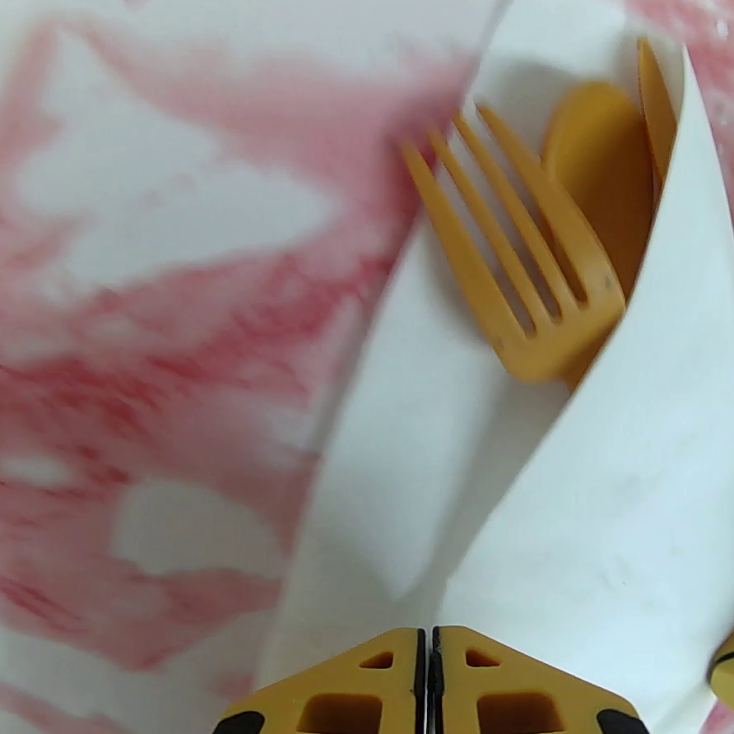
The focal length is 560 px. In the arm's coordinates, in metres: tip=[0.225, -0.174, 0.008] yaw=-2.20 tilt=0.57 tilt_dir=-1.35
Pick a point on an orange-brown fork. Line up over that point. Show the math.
Orange-brown fork: pixel (520, 274)
Going straight down, the gripper lands at: (383, 614)
Offset right in the image ≈ 0.020 m
Offset up in the image ≈ 0.063 m
Image right, in the arm's axes = (cos(yaw), sin(yaw)) = (cos(-2.20), sin(-2.20)) = (-0.589, -0.808)
Image up, in the arm's axes = (-sin(yaw), cos(yaw)) = (0.808, -0.589)
Move = offset right × image right + offset up × image up = 0.020 × (-0.589, -0.808) + 0.063 × (0.808, -0.589) = (0.039, -0.053) m
New position = tip + move = (0.225, -0.174) + (0.039, -0.053) = (0.264, -0.227) m
Length of the move = √(0.039² + (-0.053)²) = 0.066 m
Lined up to begin with (within 0.02 m)? 0.066 ≥ 0.02, so no
